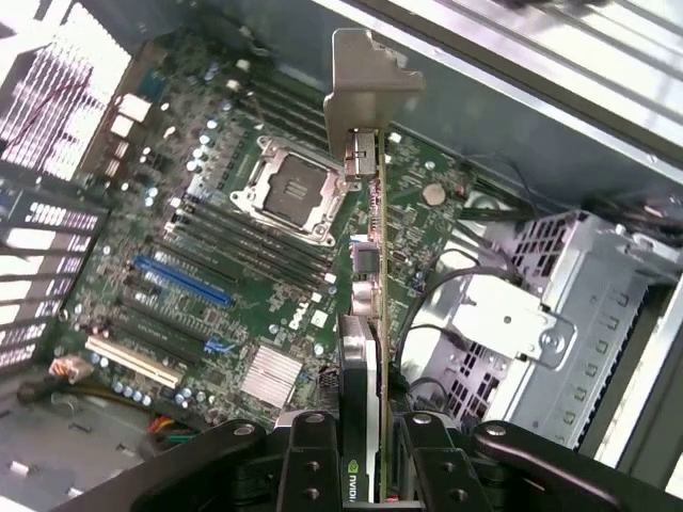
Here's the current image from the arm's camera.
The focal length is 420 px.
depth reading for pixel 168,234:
0.375 metres
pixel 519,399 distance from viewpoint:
0.302 metres
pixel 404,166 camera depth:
0.382 metres
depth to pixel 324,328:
0.378 metres
